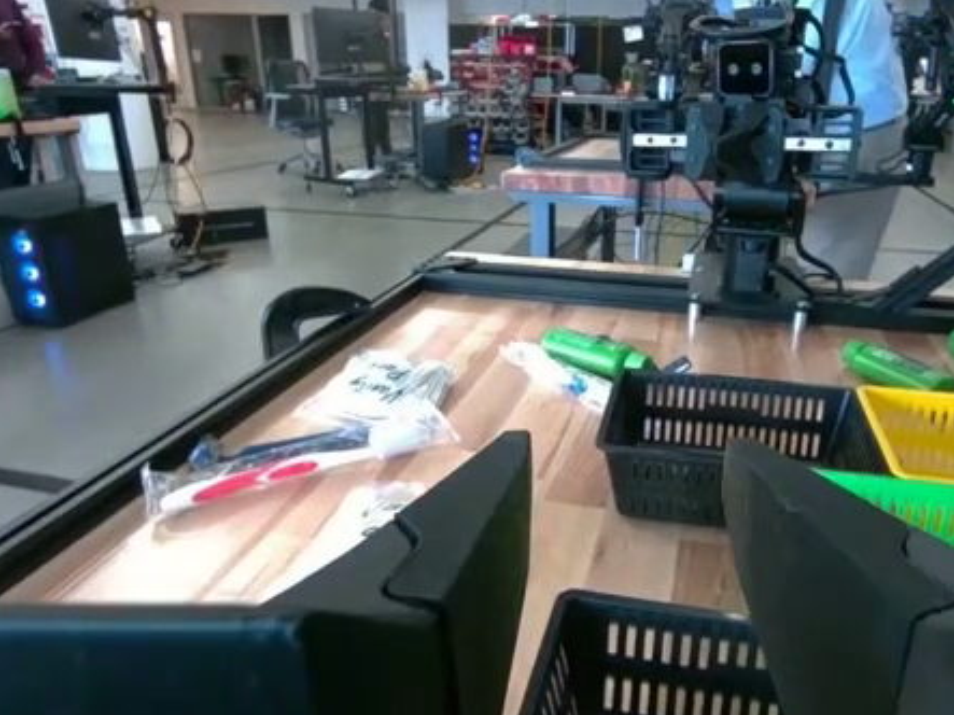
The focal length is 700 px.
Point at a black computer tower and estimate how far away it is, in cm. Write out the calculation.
Pixel: (61, 250)
Opposite edges: (53, 215), (74, 321)
Span in pixels = √((74 - 53)² + (321 - 215)²) = 108 px
True span ≈ 42.9 cm
Distance from the camera = focal length · true span / span in pixels = 700 · 42.9 / 108 = 278.1 cm
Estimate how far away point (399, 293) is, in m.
0.742
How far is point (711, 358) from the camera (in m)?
0.625
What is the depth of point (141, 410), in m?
2.173
